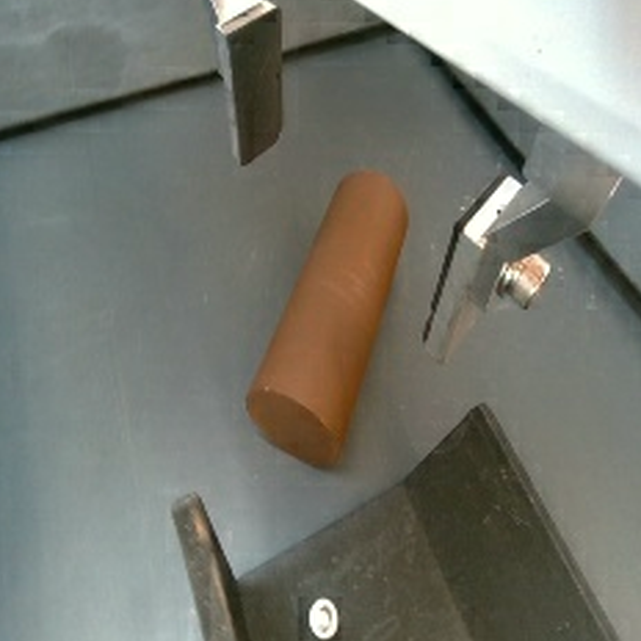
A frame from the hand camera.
What would you say the width of the small orange-brown cylindrical peg at 302,396 is? Report lengths in inches. About 1.5 inches.
